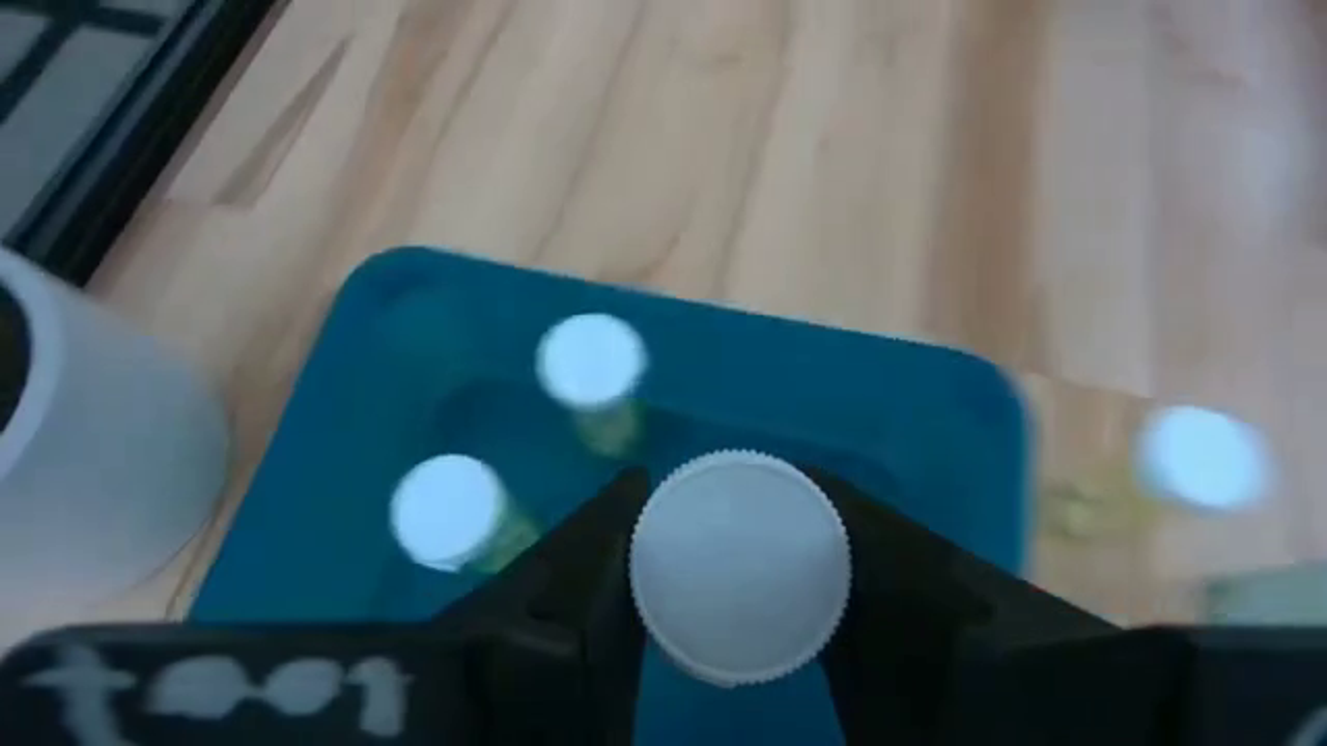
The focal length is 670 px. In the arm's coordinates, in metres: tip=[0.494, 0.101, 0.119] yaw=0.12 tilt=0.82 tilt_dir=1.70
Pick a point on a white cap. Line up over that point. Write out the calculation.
White cap: at (739, 517)
Where the gripper would land: (730, 496)
Error right in the picture ≈ -0.001 m
Error up in the picture ≈ -0.011 m
Picture right, in the arm's axes = (cos(yaw), sin(yaw)) = (cos(0.12), sin(0.12)) = (0.993, 0.120)
Picture up, in the arm's axes = (-sin(yaw), cos(yaw)) = (-0.120, 0.993)
Move = error right × picture right + error up × picture up = -0.001 × (0.993, 0.120) + (-0.011) × (-0.120, 0.993) = (0.000, -0.011) m
Goal = tip + move = (0.494, 0.101) + (0.000, -0.011) = (0.494, 0.090) m
Distance to move = √(0.000² + (-0.011)²) = 0.011 m
Already lined up (within 0.02 m)? 0.011 < 0.02, so yes
